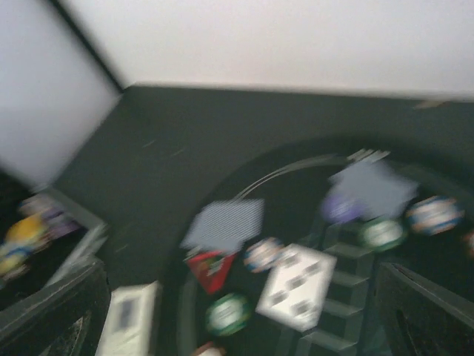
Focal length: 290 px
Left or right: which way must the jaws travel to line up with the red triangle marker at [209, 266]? Left.
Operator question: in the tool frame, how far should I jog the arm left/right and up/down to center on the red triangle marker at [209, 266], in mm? 40 millimeters left; 210 millimeters down.
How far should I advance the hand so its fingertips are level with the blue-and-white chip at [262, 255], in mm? About 232 millimeters.
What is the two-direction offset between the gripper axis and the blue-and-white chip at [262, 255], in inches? 1.2 inches right; 7.4 inches down.
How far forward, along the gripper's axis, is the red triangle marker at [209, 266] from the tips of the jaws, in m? About 0.233 meters.
